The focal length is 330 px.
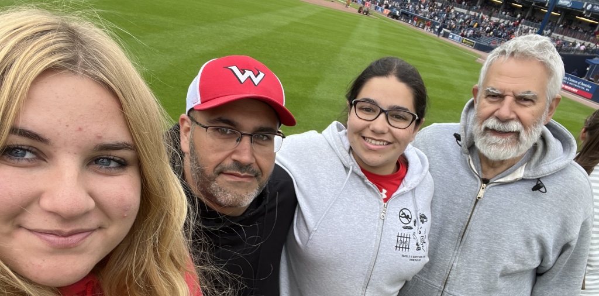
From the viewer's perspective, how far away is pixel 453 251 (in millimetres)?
2326

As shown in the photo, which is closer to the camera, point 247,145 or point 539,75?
point 247,145

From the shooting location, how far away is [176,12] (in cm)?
1345

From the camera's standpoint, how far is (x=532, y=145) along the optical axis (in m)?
2.35

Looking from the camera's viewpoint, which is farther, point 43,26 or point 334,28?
point 334,28

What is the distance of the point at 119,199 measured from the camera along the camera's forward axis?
3.50ft

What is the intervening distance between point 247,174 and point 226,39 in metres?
10.5

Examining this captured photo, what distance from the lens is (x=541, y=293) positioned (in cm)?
246

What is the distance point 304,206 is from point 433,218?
101cm

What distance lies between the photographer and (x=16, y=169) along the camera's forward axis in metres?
0.89

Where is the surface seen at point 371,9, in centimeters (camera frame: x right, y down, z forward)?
(974, -1873, 4500)

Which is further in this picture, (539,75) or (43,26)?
(539,75)

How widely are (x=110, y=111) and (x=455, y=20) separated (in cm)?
5045

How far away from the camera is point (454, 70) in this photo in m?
15.6

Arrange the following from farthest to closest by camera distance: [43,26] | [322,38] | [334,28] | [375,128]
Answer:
[334,28] → [322,38] → [375,128] → [43,26]

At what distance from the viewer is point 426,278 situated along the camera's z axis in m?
2.39

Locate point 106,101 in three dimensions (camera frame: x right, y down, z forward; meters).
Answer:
(-0.61, -0.15, 1.06)

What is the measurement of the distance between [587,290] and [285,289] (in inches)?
93.8

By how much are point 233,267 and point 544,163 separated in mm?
2180

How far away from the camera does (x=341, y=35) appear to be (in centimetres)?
1775

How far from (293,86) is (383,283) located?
7118mm

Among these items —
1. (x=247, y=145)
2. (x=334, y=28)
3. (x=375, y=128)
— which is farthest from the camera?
(x=334, y=28)

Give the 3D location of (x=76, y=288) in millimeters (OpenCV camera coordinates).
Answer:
(-732, 461, 1095)
